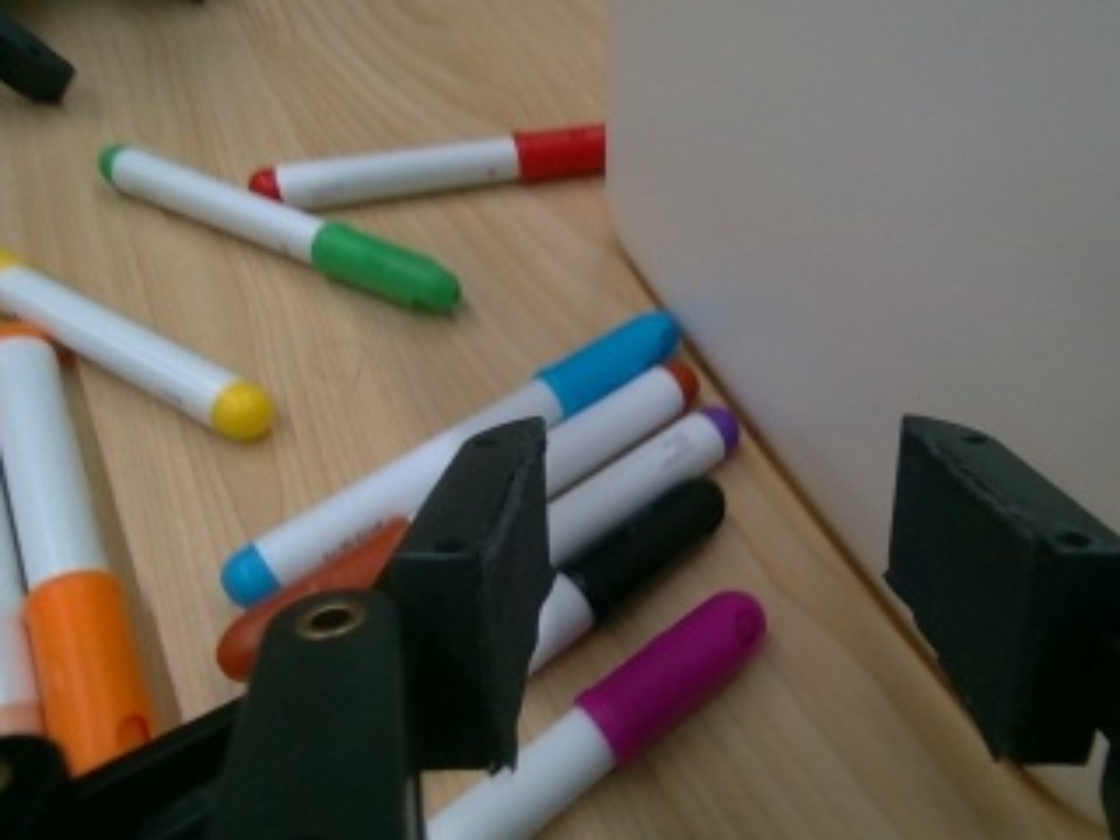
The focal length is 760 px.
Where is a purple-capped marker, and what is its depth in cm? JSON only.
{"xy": [680, 670], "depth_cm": 16.4}
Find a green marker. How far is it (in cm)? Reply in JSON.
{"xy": [362, 260], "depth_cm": 22.9}
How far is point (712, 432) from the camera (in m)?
0.203
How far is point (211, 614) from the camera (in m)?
0.173
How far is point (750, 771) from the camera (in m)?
0.166
